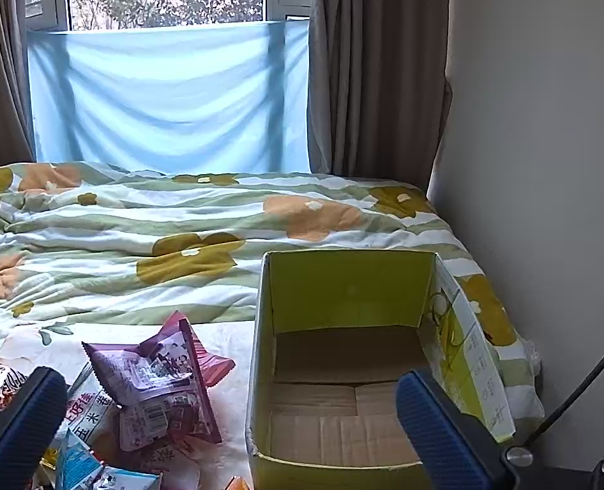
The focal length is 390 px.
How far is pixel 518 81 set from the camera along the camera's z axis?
37.95 inches

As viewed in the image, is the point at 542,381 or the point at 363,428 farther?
the point at 542,381

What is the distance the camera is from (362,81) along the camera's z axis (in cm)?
139.3

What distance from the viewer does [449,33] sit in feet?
4.210

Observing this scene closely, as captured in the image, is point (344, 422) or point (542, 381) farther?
point (542, 381)

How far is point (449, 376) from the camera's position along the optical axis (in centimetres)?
47.3

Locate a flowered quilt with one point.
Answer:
[100,247]

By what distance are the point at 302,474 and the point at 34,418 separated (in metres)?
0.265

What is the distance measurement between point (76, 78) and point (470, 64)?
1583 mm

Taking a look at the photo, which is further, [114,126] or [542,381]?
[114,126]

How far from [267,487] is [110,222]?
101.9cm

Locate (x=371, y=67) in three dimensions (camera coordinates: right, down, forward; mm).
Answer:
(283, -664, 1359)

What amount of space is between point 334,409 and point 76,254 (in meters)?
0.907

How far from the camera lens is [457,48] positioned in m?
1.264

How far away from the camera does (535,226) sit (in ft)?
3.179

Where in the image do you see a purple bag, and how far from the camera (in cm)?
(158, 388), 35.1 cm

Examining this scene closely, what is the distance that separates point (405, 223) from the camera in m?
1.251

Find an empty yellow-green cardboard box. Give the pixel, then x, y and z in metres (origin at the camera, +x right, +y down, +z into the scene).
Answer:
(355, 330), at (0.086, 0.131, 0.595)

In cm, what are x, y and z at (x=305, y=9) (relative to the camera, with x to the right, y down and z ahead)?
(5.6, -96.3, 140.6)

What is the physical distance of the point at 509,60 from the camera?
979 mm
